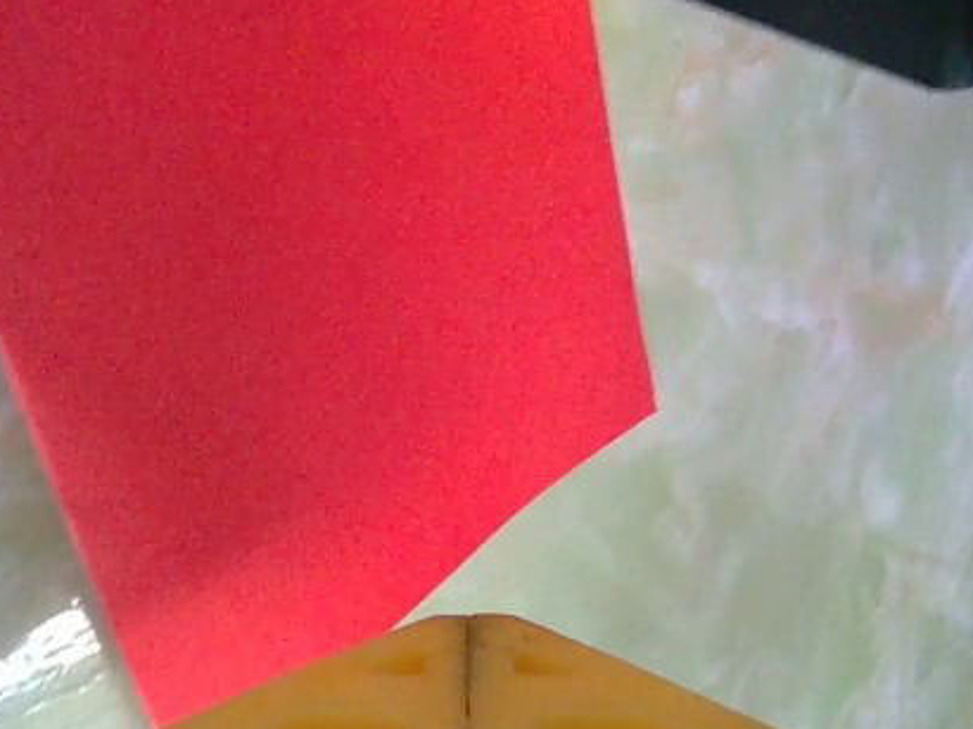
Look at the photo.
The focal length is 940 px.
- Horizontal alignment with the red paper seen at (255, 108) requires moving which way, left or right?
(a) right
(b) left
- (b)
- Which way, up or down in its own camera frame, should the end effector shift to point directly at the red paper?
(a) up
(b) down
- (a)
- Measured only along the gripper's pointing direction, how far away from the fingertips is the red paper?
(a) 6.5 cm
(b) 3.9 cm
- (b)
